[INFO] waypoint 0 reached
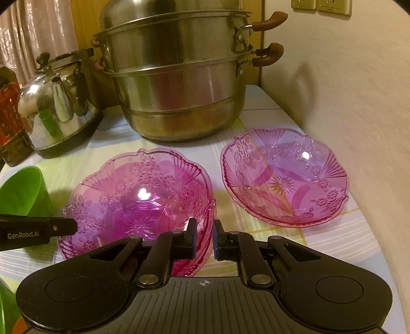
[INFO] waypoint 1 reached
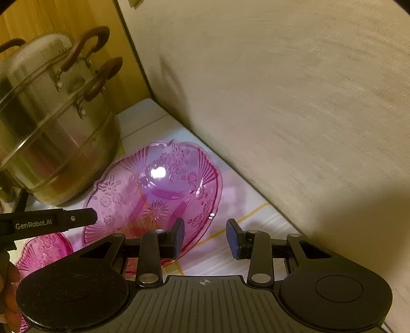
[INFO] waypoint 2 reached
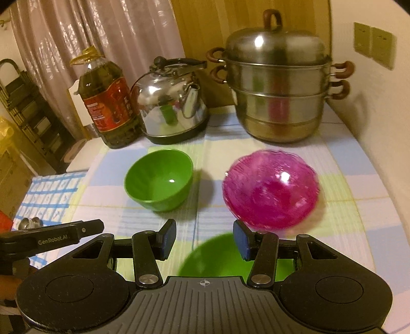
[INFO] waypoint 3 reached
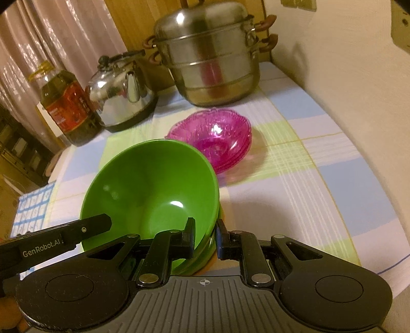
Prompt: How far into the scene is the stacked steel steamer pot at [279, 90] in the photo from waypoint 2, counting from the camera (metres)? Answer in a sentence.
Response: Along the camera's viewing axis, the stacked steel steamer pot at [279, 90] in the photo from waypoint 2 is 0.367 metres out.

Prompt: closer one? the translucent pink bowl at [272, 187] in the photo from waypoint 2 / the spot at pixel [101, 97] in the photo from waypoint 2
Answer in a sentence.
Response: Of the translucent pink bowl at [272, 187] in the photo from waypoint 2 and the spot at pixel [101, 97] in the photo from waypoint 2, the lower depth value goes to the translucent pink bowl at [272, 187] in the photo from waypoint 2.

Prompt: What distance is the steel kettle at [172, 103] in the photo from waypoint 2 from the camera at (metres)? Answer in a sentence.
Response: The steel kettle at [172, 103] in the photo from waypoint 2 lies at roughly 0.497 metres from the camera.

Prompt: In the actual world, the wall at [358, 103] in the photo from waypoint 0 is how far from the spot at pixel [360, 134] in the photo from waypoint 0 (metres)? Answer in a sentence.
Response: The distance from the wall at [358, 103] in the photo from waypoint 0 to the spot at pixel [360, 134] in the photo from waypoint 0 is 0.049 metres.

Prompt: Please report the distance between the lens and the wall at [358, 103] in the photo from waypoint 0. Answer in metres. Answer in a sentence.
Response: The depth of the wall at [358, 103] in the photo from waypoint 0 is 0.202 metres.

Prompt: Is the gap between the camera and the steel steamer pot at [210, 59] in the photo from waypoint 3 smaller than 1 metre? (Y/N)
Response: Y.

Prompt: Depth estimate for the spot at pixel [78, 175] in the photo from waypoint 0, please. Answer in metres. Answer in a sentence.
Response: The camera is separated from the spot at pixel [78, 175] in the photo from waypoint 0 by 0.316 metres.

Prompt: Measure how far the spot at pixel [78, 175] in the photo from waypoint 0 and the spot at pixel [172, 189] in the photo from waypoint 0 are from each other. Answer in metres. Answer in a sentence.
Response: In the real scene, the spot at pixel [78, 175] in the photo from waypoint 0 and the spot at pixel [172, 189] in the photo from waypoint 0 are separated by 0.233 metres, point to point.

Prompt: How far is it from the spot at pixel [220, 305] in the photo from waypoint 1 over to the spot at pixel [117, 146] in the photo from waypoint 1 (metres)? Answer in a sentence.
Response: The distance from the spot at pixel [220, 305] in the photo from waypoint 1 to the spot at pixel [117, 146] in the photo from waypoint 1 is 0.359 metres.

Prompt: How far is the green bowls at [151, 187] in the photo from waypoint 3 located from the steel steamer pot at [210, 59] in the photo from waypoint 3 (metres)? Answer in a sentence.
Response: The estimated distance from the steel steamer pot at [210, 59] in the photo from waypoint 3 to the green bowls at [151, 187] in the photo from waypoint 3 is 0.354 metres.

